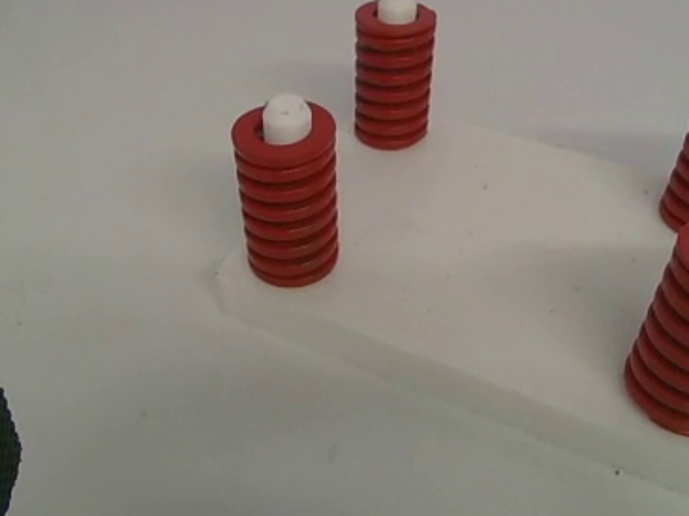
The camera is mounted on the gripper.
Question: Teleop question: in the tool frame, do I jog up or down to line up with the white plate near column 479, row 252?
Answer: It's down in the gripper's frame.

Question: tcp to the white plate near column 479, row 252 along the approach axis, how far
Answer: 139 mm along the approach axis.

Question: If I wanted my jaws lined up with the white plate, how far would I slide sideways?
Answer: For the white plate: 44 mm to the right.

